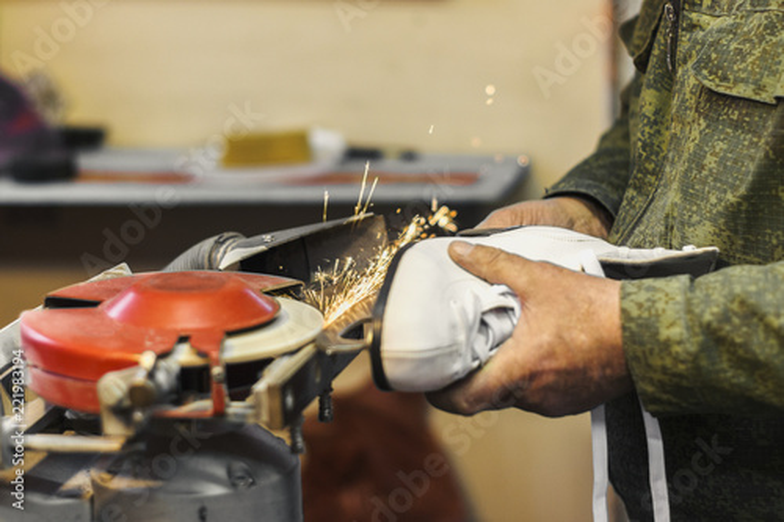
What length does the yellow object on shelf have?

Maybe 0.15 metres.

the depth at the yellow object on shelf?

Roughly 2.31 metres from the viewpoint.

